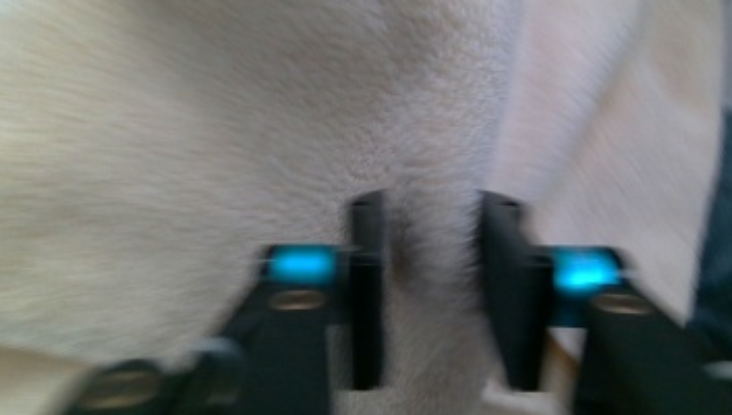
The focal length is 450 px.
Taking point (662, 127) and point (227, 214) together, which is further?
point (662, 127)

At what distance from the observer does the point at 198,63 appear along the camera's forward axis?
13.5cm

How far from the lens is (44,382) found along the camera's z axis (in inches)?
4.68

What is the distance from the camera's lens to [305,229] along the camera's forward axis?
5.10 inches

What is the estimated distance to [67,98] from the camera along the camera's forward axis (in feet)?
0.44

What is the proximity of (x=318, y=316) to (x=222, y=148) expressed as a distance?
8.2cm

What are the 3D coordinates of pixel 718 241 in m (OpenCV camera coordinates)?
(0.245, 0.024, 0.298)

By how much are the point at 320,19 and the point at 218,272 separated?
2.91 inches

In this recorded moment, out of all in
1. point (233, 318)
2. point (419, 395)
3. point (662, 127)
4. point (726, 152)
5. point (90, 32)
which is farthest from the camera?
point (726, 152)

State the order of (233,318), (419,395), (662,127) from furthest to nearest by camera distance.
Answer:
1. (662,127)
2. (419,395)
3. (233,318)

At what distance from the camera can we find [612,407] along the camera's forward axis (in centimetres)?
5.9

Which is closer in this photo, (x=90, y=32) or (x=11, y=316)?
(x=11, y=316)

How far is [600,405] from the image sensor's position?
64 mm

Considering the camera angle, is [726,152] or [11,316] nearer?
[11,316]

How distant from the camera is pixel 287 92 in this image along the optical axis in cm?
12.9

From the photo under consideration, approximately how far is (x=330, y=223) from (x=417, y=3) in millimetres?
62

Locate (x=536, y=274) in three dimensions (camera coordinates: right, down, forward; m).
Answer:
(0.030, 0.012, 0.078)

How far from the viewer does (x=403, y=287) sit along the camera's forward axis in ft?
0.38

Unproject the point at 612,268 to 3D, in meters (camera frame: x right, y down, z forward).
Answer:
(0.044, 0.011, 0.078)

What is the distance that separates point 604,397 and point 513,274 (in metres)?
0.03

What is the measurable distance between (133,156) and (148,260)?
0.097ft

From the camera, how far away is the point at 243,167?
13.3 cm
